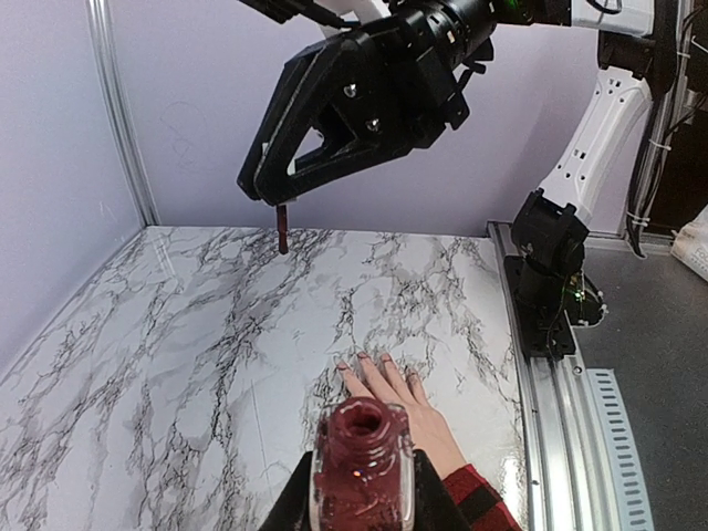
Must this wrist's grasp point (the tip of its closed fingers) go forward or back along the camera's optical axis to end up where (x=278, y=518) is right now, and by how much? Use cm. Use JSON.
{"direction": "back", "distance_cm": 3.3}

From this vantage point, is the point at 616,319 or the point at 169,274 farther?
the point at 169,274

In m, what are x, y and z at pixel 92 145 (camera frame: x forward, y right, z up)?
(0.575, -0.526, 0.249)

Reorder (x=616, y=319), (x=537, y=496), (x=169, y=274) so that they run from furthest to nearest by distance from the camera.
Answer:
(x=169, y=274)
(x=616, y=319)
(x=537, y=496)

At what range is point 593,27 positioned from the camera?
237 mm

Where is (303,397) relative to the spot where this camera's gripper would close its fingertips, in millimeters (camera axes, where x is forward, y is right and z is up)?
(284, -61, -79)

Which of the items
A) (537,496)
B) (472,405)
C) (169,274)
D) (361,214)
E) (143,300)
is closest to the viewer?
(537,496)

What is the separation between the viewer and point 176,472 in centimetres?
30.1

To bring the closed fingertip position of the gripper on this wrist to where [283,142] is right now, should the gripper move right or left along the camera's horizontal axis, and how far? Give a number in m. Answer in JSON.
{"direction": "left", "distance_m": 0.035}

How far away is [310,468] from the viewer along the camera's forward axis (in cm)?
7.1

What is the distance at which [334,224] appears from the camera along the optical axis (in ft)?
2.333

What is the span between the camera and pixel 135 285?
55.1 centimetres

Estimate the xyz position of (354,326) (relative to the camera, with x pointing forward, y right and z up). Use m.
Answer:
(0.458, -0.008, -0.067)

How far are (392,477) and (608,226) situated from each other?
729mm

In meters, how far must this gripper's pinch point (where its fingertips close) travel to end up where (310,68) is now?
0.166

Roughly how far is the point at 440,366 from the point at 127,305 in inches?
18.53

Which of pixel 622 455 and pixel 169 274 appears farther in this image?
pixel 169 274

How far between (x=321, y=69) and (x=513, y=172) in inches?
20.73

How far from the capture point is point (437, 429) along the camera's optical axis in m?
0.308

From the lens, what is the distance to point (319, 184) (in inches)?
6.89

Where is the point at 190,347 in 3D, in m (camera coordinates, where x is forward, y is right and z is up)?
(0.439, -0.217, -0.096)

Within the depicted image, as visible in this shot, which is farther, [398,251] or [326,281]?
[398,251]

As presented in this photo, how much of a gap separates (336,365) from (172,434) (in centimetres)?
20.0

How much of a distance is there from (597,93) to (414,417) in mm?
417

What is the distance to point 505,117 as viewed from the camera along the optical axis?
1.771 feet

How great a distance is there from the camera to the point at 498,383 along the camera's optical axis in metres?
0.373

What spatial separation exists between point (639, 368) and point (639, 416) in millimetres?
75
